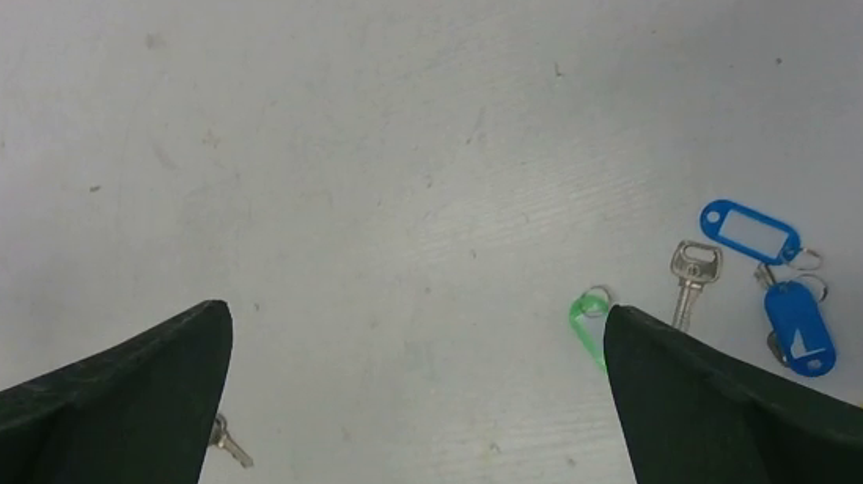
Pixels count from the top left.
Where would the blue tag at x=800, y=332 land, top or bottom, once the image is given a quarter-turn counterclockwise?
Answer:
top
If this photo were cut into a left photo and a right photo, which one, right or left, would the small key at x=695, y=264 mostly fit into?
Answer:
right
